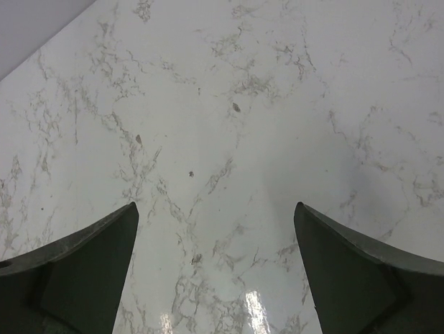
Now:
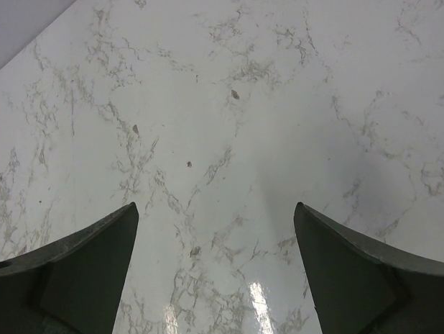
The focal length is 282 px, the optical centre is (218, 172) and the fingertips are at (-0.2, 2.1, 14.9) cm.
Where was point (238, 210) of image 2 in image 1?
[238, 219]
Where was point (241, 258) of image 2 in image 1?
[241, 265]
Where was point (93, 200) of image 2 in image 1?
[96, 208]
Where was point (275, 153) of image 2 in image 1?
[275, 164]
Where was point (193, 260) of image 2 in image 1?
[195, 267]
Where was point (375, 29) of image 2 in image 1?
[369, 49]
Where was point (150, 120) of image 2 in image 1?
[153, 130]
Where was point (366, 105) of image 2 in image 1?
[361, 120]
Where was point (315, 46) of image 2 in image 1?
[313, 63]
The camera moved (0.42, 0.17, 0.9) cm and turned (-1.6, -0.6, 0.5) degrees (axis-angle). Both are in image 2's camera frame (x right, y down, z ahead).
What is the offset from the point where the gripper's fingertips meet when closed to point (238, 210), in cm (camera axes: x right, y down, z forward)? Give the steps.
Same point in image 1: (238, 219)
Lens distortion: small
With the camera's turn undone = (238, 219) rotated by (1.6, 0.6, -0.5) degrees = (241, 211)
Parallax in x = 241 - 238 = 3 px, too small to triangulate
Depth by eye ~ 23.9 cm
Right of the camera = (x - centre x) * depth / focal length = (238 - 218) * 23.9 / 282 = 1.7 cm
Down from the camera = (y - centre y) * depth / focal length = (210 - 172) * 23.9 / 282 = 3.2 cm
From the fingertips = (right, down, depth) - fingertips = (1.7, 3.2, 23.9) - (-0.2, 2.1, 14.9) = (1.9, 1.1, 9.0) cm
If I closed now, would that point be between the fingertips? no
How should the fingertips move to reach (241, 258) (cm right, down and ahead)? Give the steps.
Same point in image 1: (241, 265)
Lens distortion: small
With the camera's turn undone = (241, 265) rotated by (1.6, 0.6, -0.5) degrees = (245, 256)
Parallax in x = 245 - 241 = 4 px, too small to triangulate
Depth by eye ~ 22.8 cm
Right of the camera = (x - centre x) * depth / focal length = (241 - 218) * 22.8 / 282 = 1.9 cm
Down from the camera = (y - centre y) * depth / focal length = (258 - 172) * 22.8 / 282 = 7.0 cm
From the fingertips = (right, down, depth) - fingertips = (1.9, 7.0, 22.8) - (-0.2, 2.1, 14.9) = (2.1, 4.9, 7.9) cm
If I closed now, would that point be between the fingertips? no
